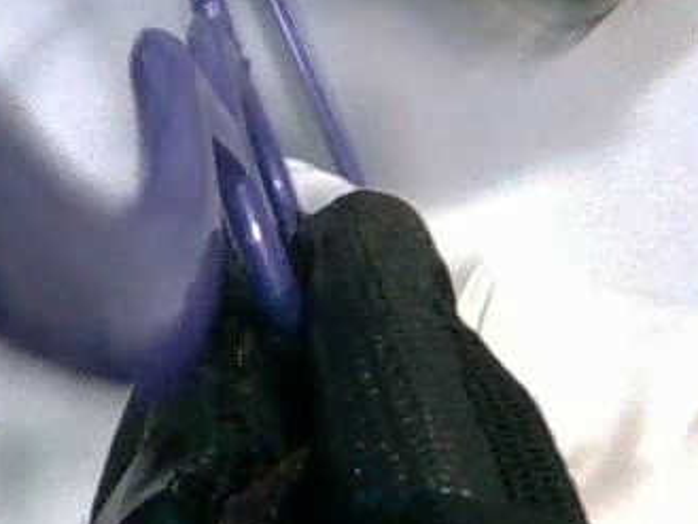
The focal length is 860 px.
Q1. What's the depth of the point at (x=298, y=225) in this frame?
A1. About 8.8 centimeters from the camera.

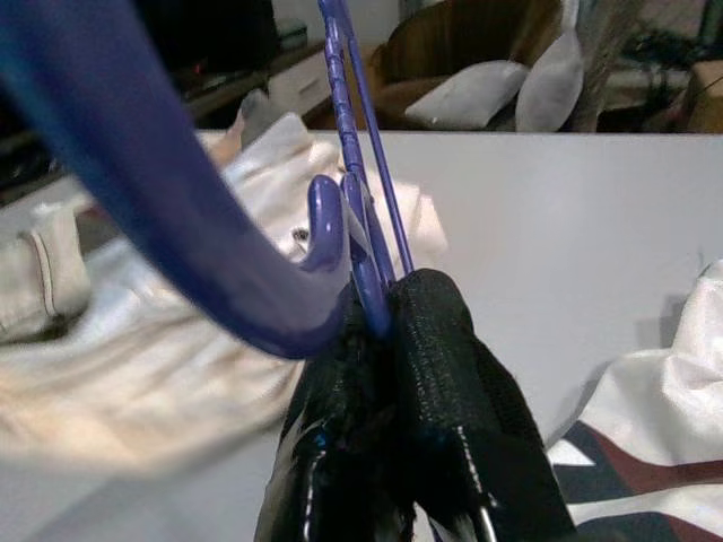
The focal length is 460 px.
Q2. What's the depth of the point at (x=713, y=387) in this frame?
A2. About 29.4 centimeters from the camera.

